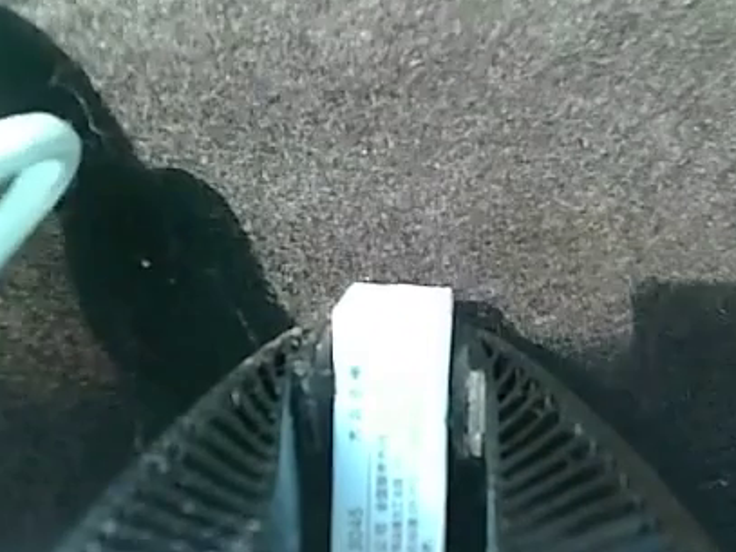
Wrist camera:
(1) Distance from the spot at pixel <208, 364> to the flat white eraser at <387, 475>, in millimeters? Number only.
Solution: 49
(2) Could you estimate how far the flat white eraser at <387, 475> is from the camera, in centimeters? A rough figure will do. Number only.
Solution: 12
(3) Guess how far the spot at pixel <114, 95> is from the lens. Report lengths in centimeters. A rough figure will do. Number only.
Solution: 14
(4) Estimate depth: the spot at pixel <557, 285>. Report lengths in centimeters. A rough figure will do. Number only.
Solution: 14
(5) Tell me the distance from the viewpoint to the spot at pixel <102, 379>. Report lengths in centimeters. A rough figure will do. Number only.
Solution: 16
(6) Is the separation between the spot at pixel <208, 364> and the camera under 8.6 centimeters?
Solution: no
